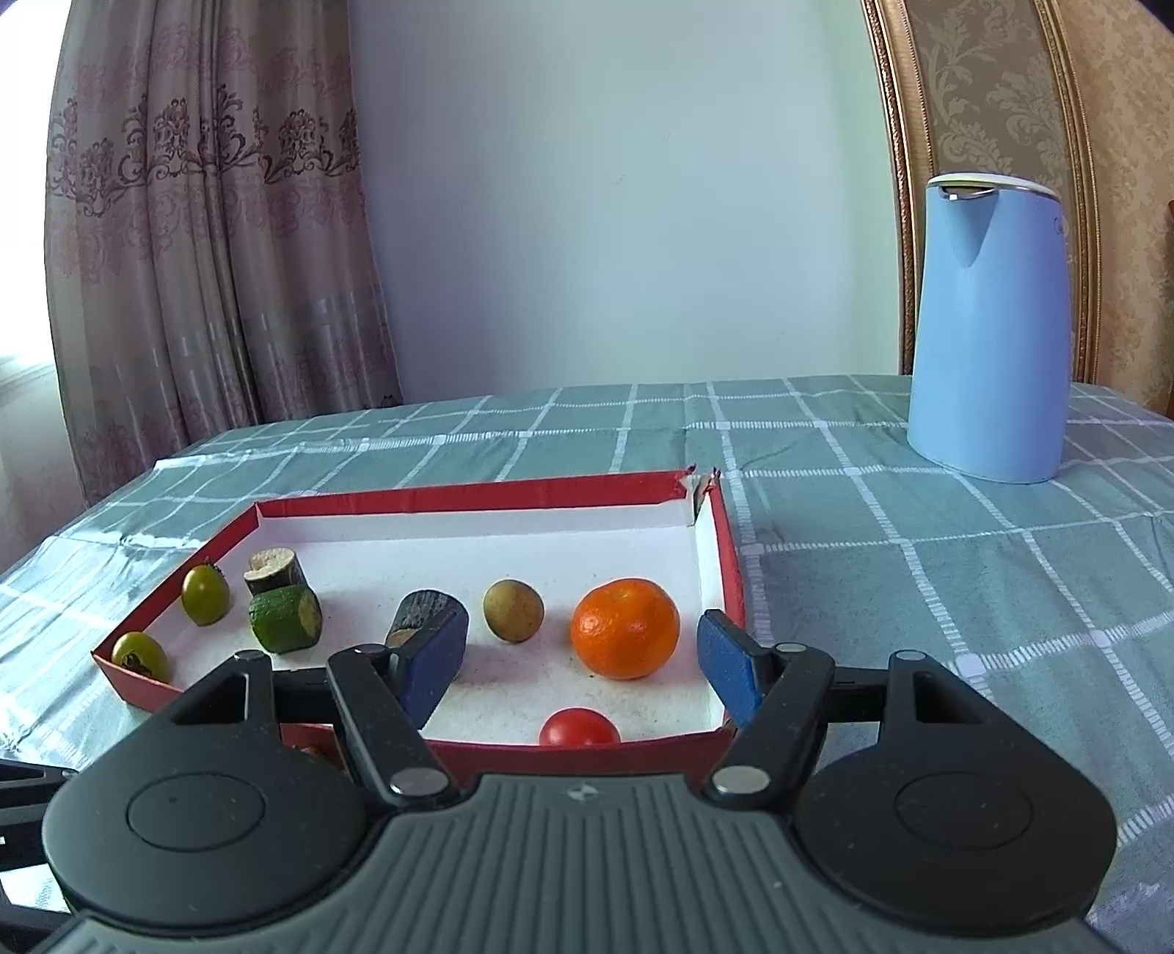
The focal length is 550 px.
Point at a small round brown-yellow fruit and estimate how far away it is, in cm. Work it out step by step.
Pixel: (515, 610)
Edge pixels: (513, 580), (513, 642)
Apparent span = 642 - 580 = 62 px
Physical span: about 2.8 cm
Distance = focal length * physical span / apparent span = 550 * 2.8 / 62 = 24.8 cm
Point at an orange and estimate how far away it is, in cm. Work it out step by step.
Pixel: (625, 627)
Edge pixels: (577, 654), (674, 605)
Apparent span = sqrt((674 - 577)^2 + (654 - 605)^2) = 109 px
Physical span: about 4.4 cm
Distance = focal length * physical span / apparent span = 550 * 4.4 / 109 = 22.2 cm
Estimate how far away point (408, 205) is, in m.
1.19
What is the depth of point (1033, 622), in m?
0.20
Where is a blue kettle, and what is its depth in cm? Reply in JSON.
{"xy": [992, 356], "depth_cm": 31.1}
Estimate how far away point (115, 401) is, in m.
0.77
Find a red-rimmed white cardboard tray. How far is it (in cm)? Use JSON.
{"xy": [569, 534], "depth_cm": 33.2}
